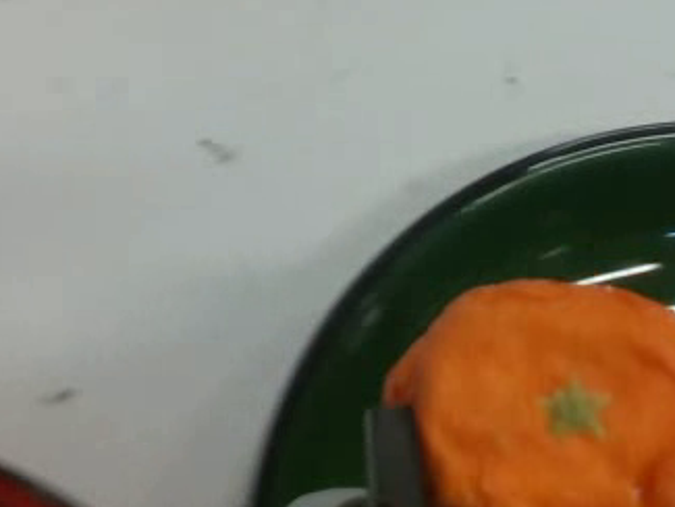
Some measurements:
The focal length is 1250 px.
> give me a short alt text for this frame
Orange fruit-like item on a dark green dish
> Quick one: how much further out is the surface at (516,98) than the orange at (570,462), in mm? Number only.
192
> Is the surface at (109,420) in excess of 790 millimetres from the lens?
no
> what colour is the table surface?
It's a white or light grey.
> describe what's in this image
A wrist camera view of a round orange object with a small green star-shaped mark, sitting in a shiny dark green dish on a pale scuffed surface, with part of a gripper at the bottom and a bit of something red in the lower left corner.
> Give the depth of the surface at (516,208) relative to the camera. (in mm) Number only.
308
